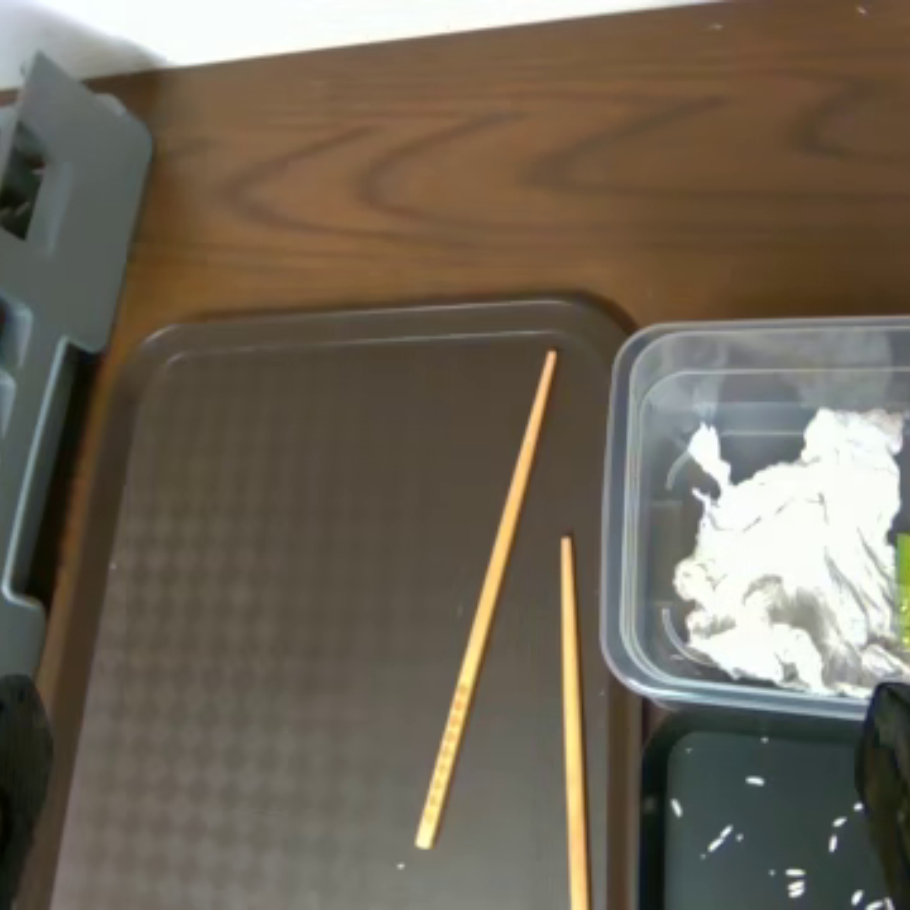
How far are the tips of the gripper jaws from the longer chopstick at (542, 393)? In m, please. Around 0.324 m
